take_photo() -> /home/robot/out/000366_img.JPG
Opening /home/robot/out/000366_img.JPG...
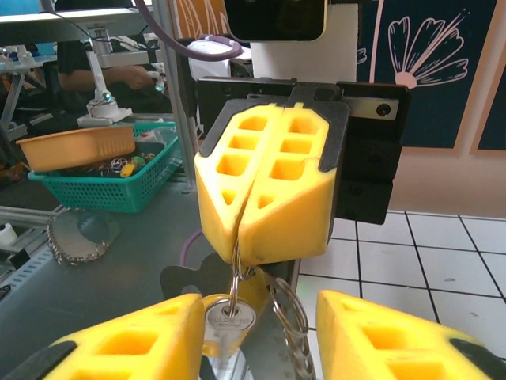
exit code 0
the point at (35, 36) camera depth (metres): 0.750
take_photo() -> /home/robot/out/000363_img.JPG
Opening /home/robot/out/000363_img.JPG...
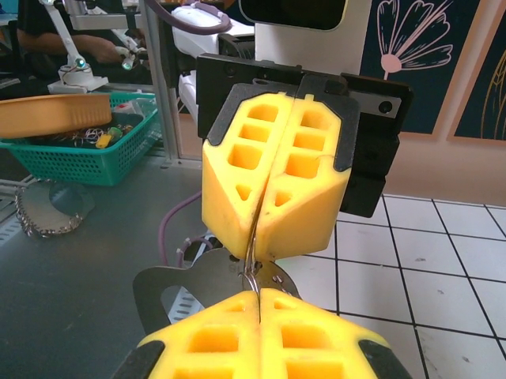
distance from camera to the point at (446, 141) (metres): 0.646
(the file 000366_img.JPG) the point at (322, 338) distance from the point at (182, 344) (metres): 0.040
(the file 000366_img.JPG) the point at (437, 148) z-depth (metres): 0.637
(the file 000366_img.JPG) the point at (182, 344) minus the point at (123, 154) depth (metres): -0.657
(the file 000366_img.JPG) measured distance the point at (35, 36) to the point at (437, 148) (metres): 0.958
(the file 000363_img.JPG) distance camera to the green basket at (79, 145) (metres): 0.620
